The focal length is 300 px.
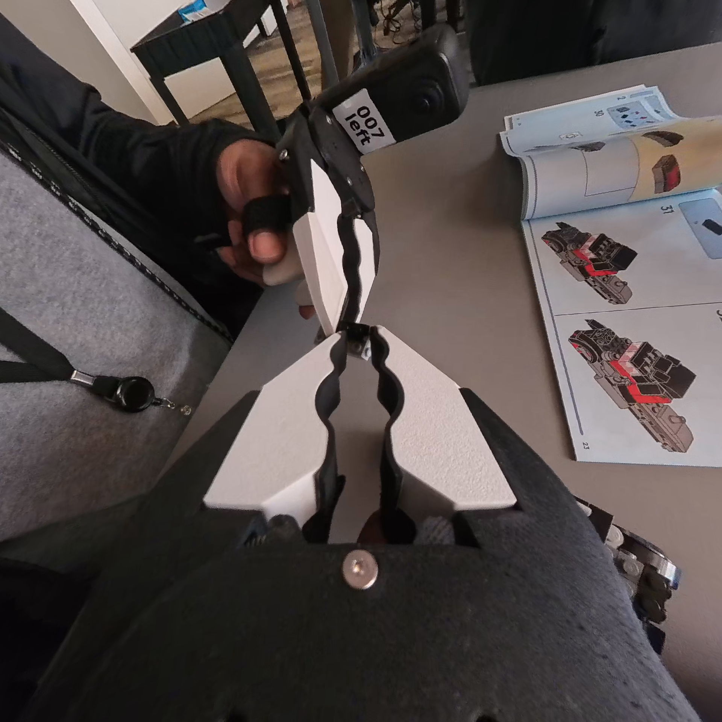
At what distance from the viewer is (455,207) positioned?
0.288 meters

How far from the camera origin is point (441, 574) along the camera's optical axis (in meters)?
0.050

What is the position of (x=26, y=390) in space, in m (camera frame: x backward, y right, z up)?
(-0.192, -0.213, -0.019)

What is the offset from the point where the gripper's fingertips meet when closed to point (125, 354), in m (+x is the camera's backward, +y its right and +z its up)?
(-0.088, -0.187, -0.010)

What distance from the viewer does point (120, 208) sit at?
0.873 ft

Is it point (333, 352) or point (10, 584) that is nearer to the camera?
point (333, 352)

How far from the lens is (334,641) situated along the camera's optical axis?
4.3cm

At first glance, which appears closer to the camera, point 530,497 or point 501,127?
point 530,497

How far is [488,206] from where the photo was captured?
0.276m

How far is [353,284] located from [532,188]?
16.3 centimetres

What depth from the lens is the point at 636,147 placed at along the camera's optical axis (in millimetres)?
210

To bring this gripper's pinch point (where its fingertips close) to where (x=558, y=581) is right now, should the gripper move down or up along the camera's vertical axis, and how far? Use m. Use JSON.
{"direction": "down", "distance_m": 0.053}

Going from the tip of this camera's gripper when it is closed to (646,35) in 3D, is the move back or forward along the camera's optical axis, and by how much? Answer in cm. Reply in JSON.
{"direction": "forward", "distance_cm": 16.3}

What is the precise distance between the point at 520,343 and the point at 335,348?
0.146m

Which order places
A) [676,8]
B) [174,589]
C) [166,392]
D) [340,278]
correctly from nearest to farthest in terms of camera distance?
[174,589], [340,278], [166,392], [676,8]

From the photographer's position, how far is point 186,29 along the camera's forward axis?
44.38 inches

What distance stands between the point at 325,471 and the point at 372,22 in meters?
3.446

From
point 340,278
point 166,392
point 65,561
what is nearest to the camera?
point 340,278

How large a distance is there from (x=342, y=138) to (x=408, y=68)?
57mm

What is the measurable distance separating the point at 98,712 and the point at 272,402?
0.201 feet

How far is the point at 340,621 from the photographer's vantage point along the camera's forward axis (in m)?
0.045

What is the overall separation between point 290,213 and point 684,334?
9.59 inches

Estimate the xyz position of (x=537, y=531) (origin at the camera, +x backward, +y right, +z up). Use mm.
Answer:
(-61, 35, -34)

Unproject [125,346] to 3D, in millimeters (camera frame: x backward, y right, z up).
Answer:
(-242, -188, 11)

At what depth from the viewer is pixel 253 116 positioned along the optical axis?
136.6 centimetres

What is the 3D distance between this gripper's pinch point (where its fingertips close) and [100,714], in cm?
13.3

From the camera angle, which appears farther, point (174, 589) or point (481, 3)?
point (481, 3)
